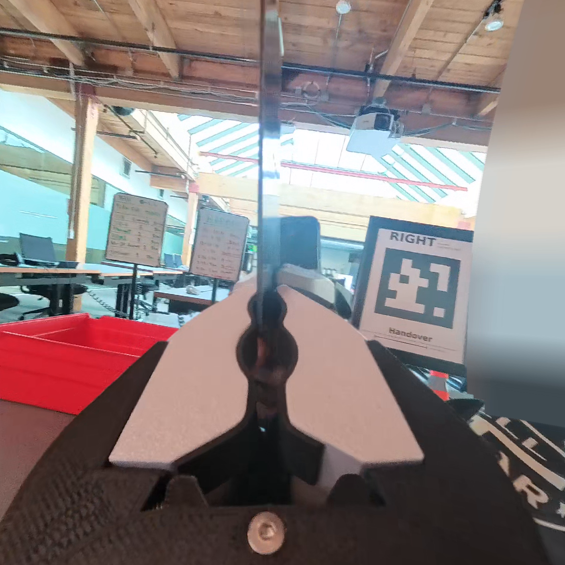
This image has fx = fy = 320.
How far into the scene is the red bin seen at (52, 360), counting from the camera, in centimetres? Maybe 40.3 cm.
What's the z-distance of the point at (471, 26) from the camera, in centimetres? I'd say 328.7 cm.
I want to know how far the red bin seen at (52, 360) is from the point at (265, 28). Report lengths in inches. Straight line: 18.0 in.
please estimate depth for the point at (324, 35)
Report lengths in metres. Somewhere near 3.616 m.
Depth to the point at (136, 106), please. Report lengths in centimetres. The camera is 445.8 cm from the point at (136, 106).
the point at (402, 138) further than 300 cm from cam yes
